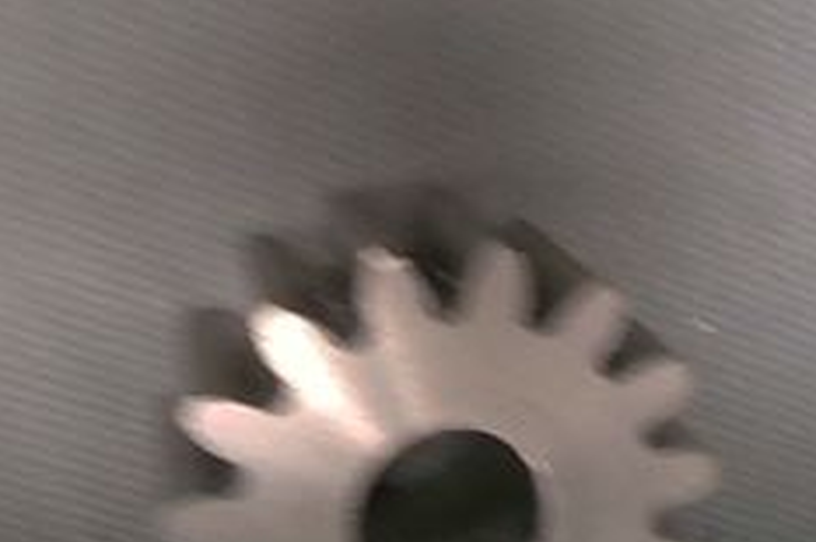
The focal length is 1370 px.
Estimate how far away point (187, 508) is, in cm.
10.4
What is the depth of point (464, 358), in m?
0.11
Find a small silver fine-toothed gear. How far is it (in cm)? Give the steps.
Location: (422, 375)
Edge pixels: (195, 496), (664, 513)
Apparent span = sqrt((664 - 195)**2 + (513 - 496)**2) = 469 px
True span ~ 3.8 cm
Distance = focal length * true span / apparent span = 1370 * 3.8 / 469 = 11.1 cm
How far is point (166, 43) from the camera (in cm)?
11.9
